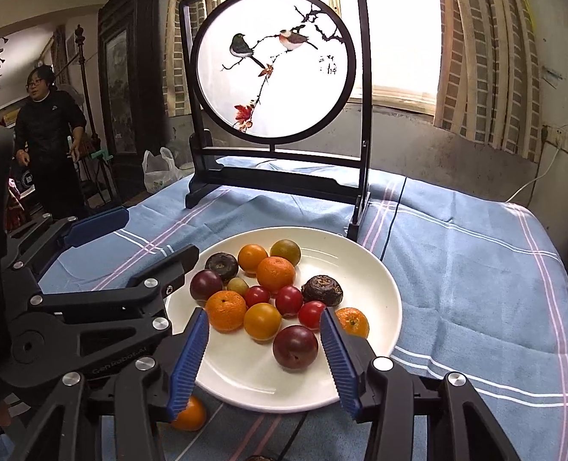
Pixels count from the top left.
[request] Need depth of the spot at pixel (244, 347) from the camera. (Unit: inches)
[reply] 9.6 in
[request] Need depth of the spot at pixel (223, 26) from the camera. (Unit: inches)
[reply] 13.9 in
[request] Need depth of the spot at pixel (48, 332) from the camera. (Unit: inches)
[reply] 2.7 in
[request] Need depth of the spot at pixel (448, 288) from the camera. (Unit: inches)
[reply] 11.9 in
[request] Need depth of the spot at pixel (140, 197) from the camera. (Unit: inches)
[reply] 50.3 in
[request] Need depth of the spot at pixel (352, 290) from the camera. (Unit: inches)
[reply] 12.0 in
